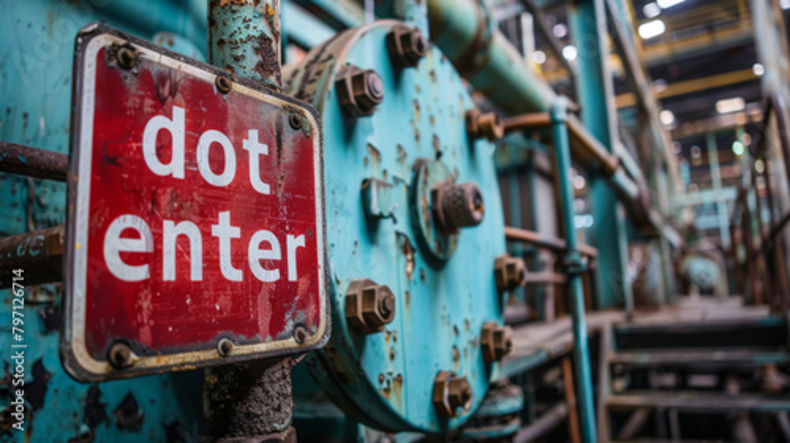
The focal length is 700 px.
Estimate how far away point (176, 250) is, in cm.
44.2
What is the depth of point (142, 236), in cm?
43.2
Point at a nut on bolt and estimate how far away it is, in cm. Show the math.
Pixel: (368, 306)
Edges: (361, 280), (378, 331)
Size in pixels = sqrt((378 - 361)**2 + (331 - 280)**2) = 54 px
Real size ~ 5.0 cm
Distance from the camera = focal length * real size / size in pixels = 700 * 5.0 / 54 = 64.8 cm
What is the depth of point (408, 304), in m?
0.766
